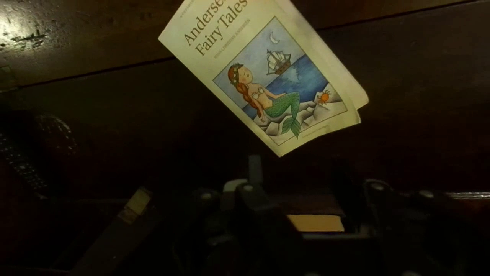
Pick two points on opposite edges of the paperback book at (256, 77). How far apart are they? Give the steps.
True size: about 12.8 cm
Edge pixels: (227, 107), (308, 24)
Size in the image = sqrt((308 - 227)^2 + (107 - 24)^2) = 116 px
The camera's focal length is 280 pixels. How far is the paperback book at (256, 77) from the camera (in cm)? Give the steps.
Depth = focal length * true size / size in the image = 280 * 12.8 / 116 = 30.9 cm
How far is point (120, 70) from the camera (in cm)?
37.4
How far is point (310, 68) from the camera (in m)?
0.289
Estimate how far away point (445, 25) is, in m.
0.264
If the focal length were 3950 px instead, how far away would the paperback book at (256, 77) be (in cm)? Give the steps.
Depth = focal length * true size / size in the image = 3950 * 12.8 / 116 = 435.9 cm
